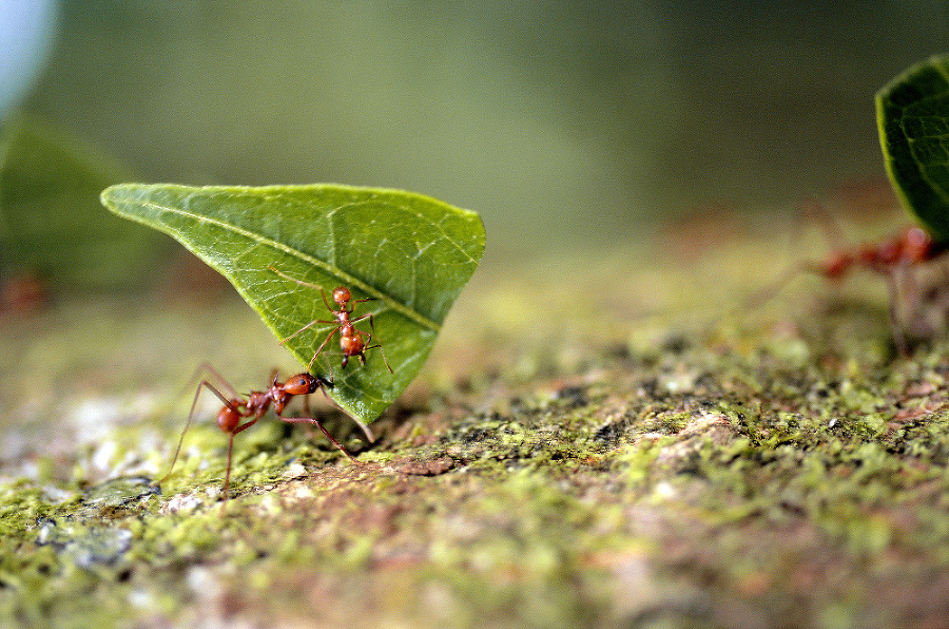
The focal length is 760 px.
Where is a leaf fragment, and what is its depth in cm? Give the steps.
Pixel: (327, 256)
Edge pixels: (105, 190), (447, 310)
Size in pixels = √((447 - 105)² + (310 - 190)²) = 362 px
Physical size ≈ 2.2 cm
Depth = focal length × physical size / size in pixels = 760 × 2.2 / 362 = 4.6 cm
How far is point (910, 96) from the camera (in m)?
0.042
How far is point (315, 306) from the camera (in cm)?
4.7
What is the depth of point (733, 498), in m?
0.037
